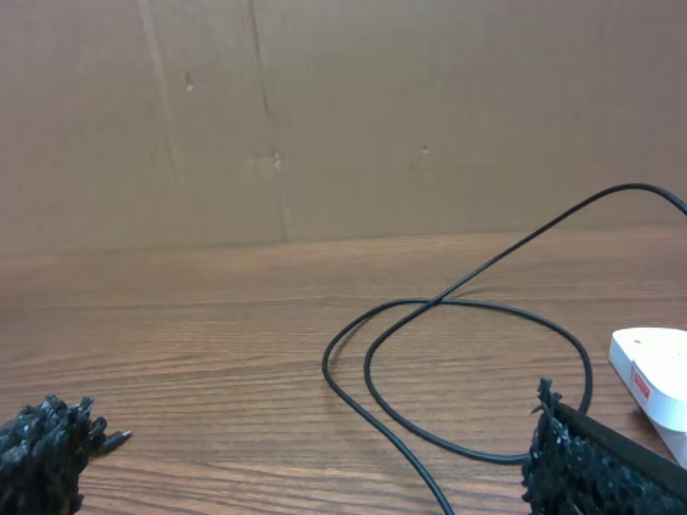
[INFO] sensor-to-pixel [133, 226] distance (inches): 26.7
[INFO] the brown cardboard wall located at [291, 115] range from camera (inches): 23.1
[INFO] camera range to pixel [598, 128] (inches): 21.8
